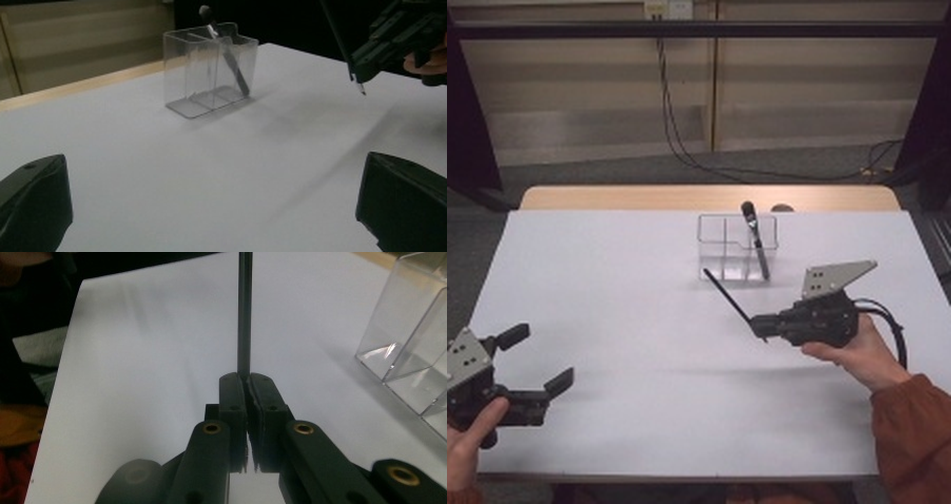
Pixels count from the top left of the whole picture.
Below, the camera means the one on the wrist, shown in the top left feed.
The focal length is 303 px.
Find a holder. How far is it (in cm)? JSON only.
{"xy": [209, 68], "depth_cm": 37.9}
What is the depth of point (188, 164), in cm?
31.6
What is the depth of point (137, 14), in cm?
167.4
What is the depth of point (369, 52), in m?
0.297
